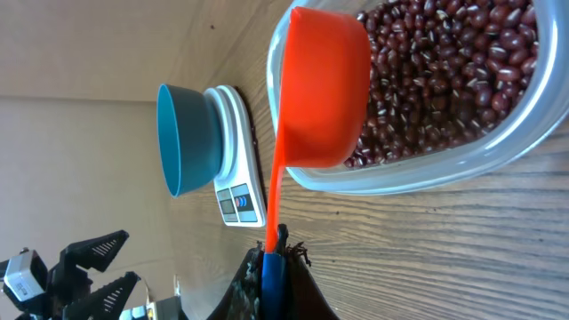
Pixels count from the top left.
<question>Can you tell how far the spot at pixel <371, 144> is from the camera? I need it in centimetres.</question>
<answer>~17.2 cm</answer>
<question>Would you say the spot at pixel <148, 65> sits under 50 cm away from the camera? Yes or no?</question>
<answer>no</answer>
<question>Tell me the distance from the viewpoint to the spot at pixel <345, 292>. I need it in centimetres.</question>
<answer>~27.2 cm</answer>
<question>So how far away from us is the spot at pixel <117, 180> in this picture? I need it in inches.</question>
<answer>~41.3 in</answer>
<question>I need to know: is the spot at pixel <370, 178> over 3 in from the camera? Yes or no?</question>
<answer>yes</answer>
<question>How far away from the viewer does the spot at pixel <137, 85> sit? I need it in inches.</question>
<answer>~37.3 in</answer>
